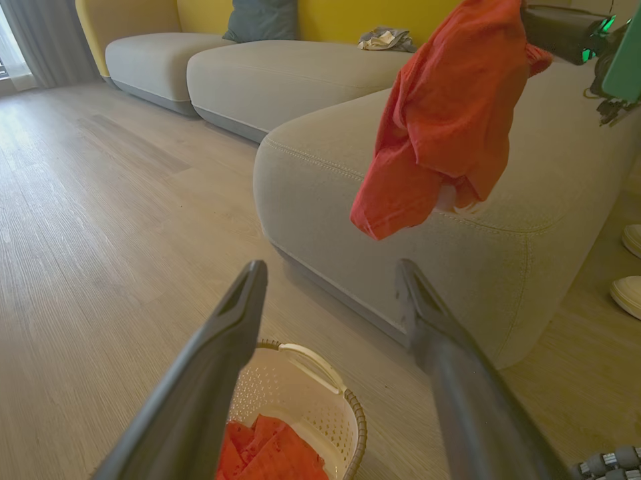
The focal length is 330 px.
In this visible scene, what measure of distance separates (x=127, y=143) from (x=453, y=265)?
1631 mm

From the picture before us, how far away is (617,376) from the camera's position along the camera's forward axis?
561 millimetres

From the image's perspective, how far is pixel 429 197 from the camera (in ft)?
0.815

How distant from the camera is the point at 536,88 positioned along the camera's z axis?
70.6 centimetres

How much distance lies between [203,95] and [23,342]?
3.921 ft

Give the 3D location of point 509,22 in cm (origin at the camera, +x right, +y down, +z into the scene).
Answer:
(11.4, -13.3, 18.4)

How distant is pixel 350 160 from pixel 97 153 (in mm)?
1428

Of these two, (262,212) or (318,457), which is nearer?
(318,457)

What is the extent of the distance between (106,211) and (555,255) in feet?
3.963

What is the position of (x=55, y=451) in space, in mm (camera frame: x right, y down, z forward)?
(-418, 334, 523)

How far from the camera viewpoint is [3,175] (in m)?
1.345

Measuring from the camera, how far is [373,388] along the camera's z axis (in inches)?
22.71

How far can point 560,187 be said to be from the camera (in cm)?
40.5

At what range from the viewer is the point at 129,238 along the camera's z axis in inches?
37.71

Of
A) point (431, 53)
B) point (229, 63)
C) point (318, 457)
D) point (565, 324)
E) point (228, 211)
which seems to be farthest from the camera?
point (229, 63)

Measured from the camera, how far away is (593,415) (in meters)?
0.512

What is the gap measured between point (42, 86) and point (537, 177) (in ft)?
11.685

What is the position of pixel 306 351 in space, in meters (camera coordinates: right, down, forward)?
(-0.018, 0.148, 0.438)

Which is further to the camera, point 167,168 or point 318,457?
point 167,168

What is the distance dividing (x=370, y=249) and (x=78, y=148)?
1.634 metres

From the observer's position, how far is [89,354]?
2.174 ft

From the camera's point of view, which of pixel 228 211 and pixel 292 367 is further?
pixel 228 211

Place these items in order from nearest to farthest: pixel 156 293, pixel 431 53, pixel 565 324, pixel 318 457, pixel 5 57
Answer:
pixel 431 53, pixel 318 457, pixel 565 324, pixel 156 293, pixel 5 57
